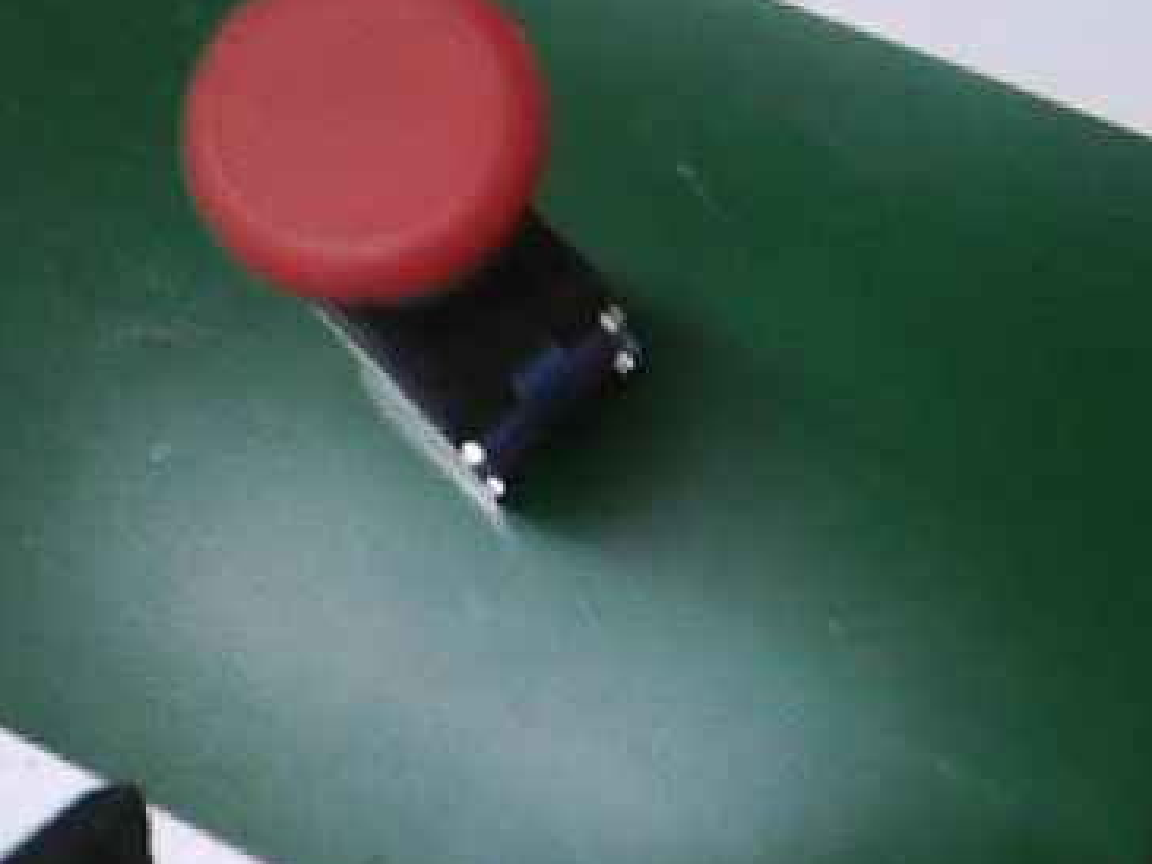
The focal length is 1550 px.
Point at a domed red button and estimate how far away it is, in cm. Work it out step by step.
Position in the image: (368, 106)
Opposite edges: (185, 131), (542, 131)
Size in pixels = 542 − 185 = 357 px
Physical size ≈ 3.4 cm
Depth = focal length × physical size ÷ size in pixels = 1550 × 3.4 ÷ 357 = 14.8 cm
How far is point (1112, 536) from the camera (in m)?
0.216
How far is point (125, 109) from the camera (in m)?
0.246
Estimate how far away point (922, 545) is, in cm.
21.8
